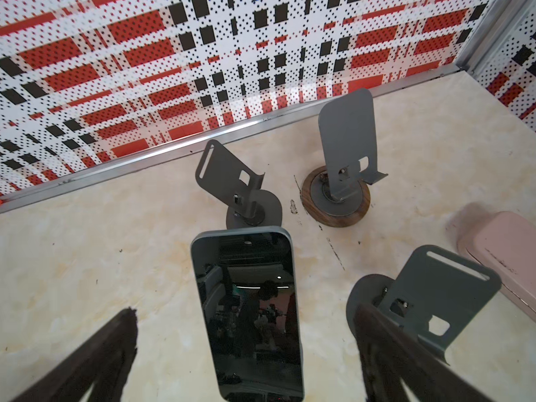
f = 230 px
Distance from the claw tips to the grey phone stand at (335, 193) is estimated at 21 centimetres.
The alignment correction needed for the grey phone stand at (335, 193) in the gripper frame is 11 centimetres to the right and 3 centimetres down.
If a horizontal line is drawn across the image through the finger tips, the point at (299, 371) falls below it.
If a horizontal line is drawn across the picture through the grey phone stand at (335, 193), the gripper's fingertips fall below it.
